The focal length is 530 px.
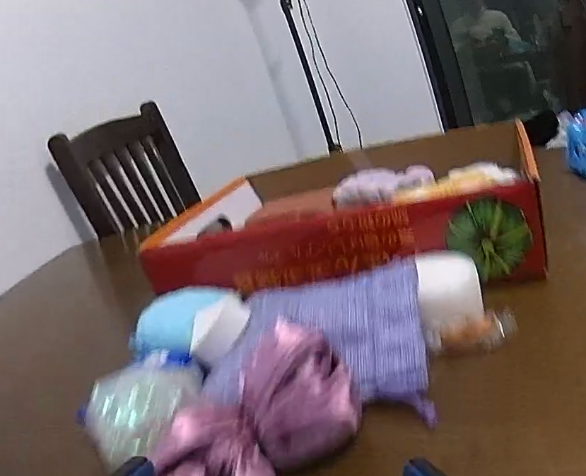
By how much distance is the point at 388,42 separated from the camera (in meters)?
1.871

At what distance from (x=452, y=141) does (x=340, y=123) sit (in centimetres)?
151.0

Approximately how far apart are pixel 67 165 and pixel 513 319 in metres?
0.957

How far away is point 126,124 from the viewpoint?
123.4 centimetres

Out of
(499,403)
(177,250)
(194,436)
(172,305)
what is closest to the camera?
(194,436)

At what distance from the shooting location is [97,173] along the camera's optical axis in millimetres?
1102

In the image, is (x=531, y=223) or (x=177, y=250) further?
(x=177, y=250)

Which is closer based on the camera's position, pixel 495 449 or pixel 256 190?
pixel 495 449

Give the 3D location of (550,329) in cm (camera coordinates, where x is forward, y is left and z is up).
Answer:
(27.8, -15.0, -4.8)

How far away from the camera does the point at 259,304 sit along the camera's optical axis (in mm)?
334

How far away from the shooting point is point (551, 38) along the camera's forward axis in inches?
70.70

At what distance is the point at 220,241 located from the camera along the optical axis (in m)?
0.412

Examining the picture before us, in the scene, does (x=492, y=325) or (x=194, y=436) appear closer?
(x=194, y=436)

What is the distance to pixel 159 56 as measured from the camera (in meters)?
1.463

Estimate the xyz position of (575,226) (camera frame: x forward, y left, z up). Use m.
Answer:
(0.396, -0.234, 0.019)

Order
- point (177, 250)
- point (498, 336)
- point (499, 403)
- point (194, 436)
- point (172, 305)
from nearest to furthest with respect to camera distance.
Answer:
point (194, 436) → point (499, 403) → point (498, 336) → point (172, 305) → point (177, 250)

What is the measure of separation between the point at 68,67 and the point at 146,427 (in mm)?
1135

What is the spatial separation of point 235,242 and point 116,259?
1.426 feet

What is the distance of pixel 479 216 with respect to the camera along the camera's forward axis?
0.332 meters

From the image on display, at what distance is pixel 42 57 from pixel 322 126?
1.097 m

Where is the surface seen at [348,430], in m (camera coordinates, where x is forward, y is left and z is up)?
(0.234, -0.026, -0.089)

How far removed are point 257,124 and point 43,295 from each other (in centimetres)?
130.9

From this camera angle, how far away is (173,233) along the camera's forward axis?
1.624 feet
